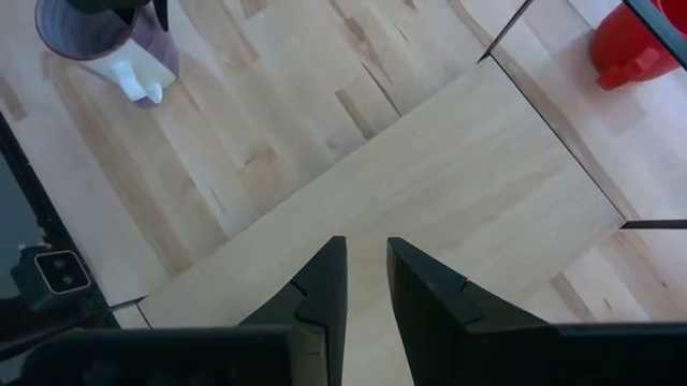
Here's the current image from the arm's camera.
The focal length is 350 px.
From the wrist camera view, how far is the red cup from the fingertips in mm? No need to be exact. Answer in JSON.
Answer:
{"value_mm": 352}
How far away from the fingertips is the handle located at (616, 75) in mm? No need to be exact. Answer in JSON.
Answer:
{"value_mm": 353}
